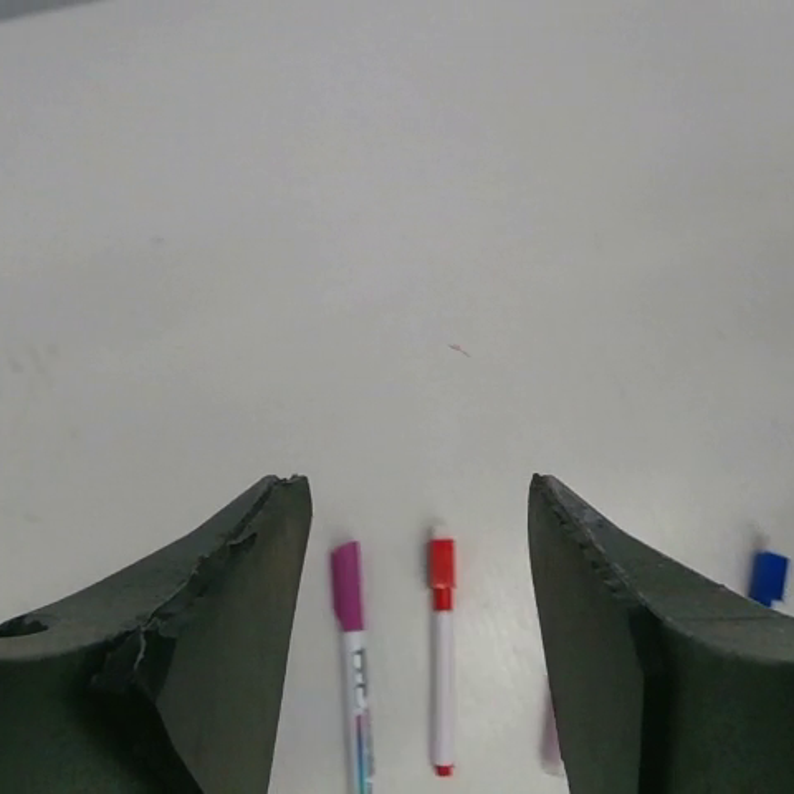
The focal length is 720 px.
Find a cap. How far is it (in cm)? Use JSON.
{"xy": [348, 553], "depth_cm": 34.4}
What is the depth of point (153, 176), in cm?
40.6
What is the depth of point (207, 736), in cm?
8.5
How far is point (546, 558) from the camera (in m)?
0.126
